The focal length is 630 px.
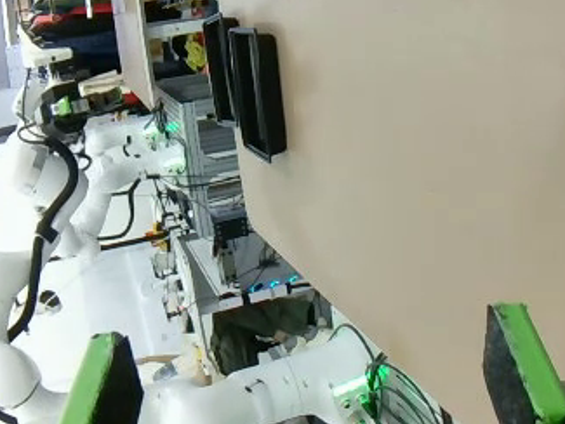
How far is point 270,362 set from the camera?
112.7cm

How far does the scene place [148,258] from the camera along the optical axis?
2.969m

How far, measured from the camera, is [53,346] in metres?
2.976

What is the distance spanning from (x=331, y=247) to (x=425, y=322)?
22.7 centimetres

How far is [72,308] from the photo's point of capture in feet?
9.505

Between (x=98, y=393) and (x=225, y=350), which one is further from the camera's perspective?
(x=225, y=350)

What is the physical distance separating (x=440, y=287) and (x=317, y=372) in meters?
0.606

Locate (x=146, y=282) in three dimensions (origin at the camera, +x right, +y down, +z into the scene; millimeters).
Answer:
(-634, 331, 2885)

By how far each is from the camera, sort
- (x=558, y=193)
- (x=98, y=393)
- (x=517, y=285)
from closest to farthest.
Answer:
(x=98, y=393)
(x=558, y=193)
(x=517, y=285)

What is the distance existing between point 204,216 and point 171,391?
184.7 centimetres

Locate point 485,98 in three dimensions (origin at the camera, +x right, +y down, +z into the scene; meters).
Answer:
(0.144, -0.080, 0.425)

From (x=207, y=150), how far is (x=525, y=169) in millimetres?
2376

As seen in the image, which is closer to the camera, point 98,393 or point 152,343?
point 98,393

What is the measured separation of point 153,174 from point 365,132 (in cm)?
223.9

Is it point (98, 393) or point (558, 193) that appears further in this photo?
point (558, 193)

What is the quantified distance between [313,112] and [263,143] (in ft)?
0.518

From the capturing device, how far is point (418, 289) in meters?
0.592

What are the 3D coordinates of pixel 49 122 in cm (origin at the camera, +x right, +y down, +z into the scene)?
(-42.7, -15.7, 109.0)

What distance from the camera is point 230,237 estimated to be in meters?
3.129

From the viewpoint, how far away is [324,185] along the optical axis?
76.8 centimetres

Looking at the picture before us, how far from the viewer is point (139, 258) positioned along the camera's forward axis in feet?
9.674

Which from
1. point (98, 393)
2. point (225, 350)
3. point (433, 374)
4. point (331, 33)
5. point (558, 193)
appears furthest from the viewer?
point (225, 350)

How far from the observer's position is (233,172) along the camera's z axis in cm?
284.5
